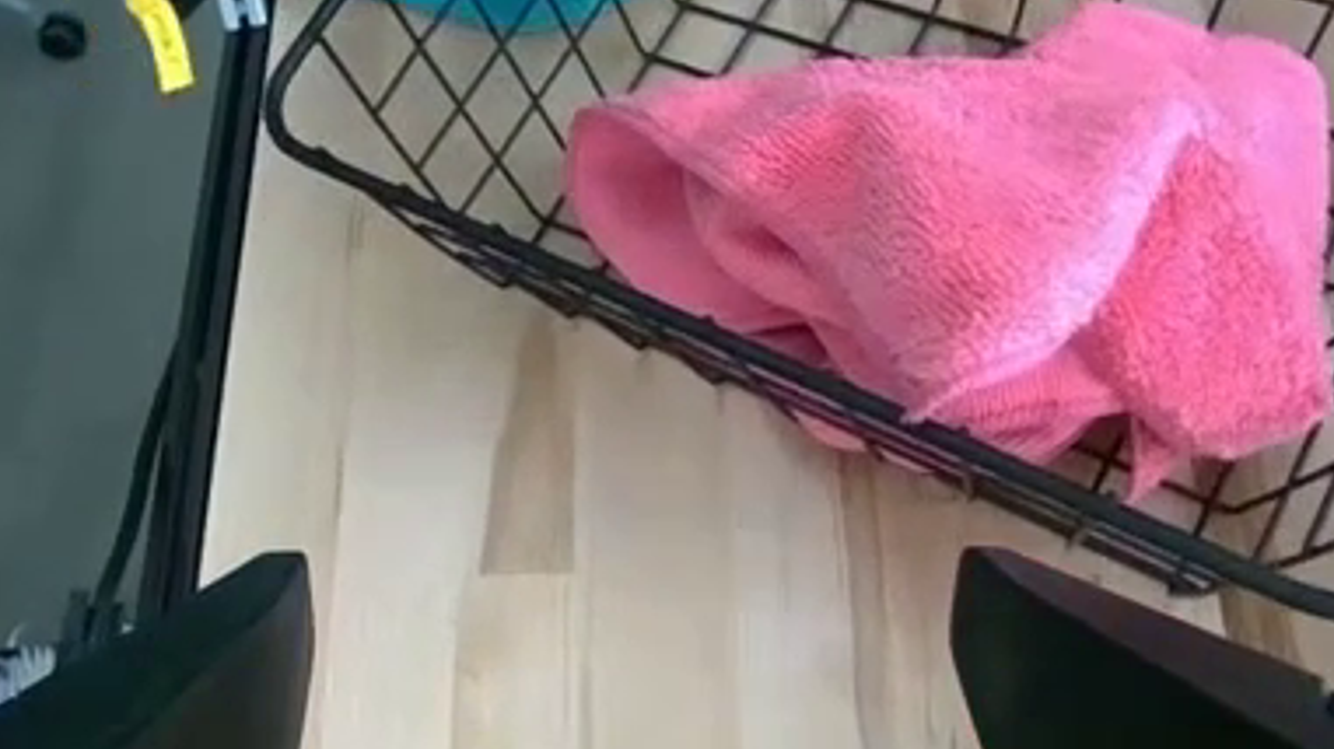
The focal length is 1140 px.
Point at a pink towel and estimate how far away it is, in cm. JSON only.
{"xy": [978, 215], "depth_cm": 25.2}
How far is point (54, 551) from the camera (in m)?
1.428
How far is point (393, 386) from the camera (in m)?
0.404
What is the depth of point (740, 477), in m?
0.360
